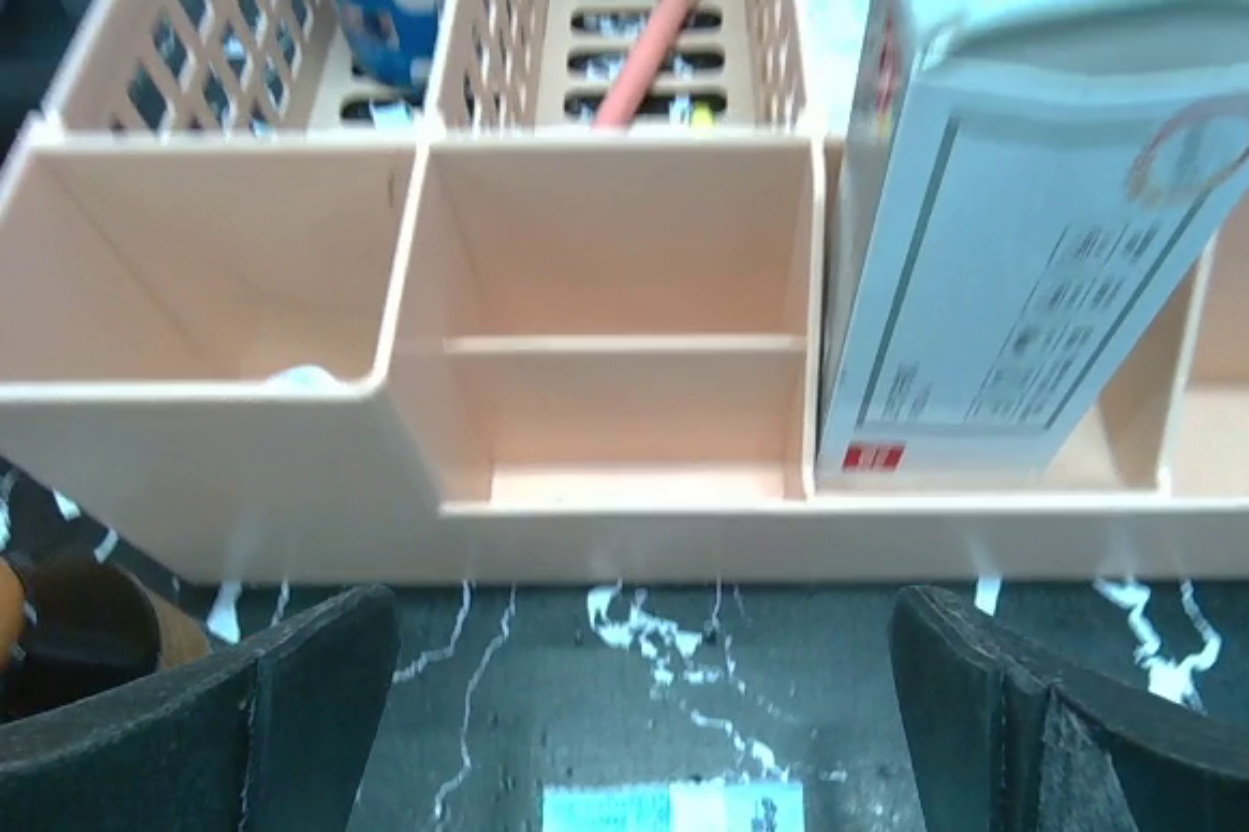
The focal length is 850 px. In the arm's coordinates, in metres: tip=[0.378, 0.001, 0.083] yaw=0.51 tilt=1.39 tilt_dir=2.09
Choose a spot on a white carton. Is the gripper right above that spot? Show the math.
White carton: pixel (1056, 138)
Going straight down, the gripper lands at: (657, 706)
Gap right in the image ≈ 0.058 m
Gap up in the image ≈ 0.038 m
Image right, in the arm's axes = (cos(yaw), sin(yaw)) = (cos(0.51), sin(0.51)) = (0.873, 0.488)
Image up, in the arm's axes = (-sin(yaw), cos(yaw)) = (-0.488, 0.873)
Move = gap right × image right + gap up × image up = 0.058 × (0.873, 0.488) + 0.038 × (-0.488, 0.873) = (0.032, 0.061) m
New position = tip + move = (0.378, 0.001) + (0.032, 0.061) = (0.410, 0.062) m
Distance to move = √(0.032² + 0.061²) = 0.069 m
Lined up (within 0.02 m)? 0.069 ≥ 0.02, so no
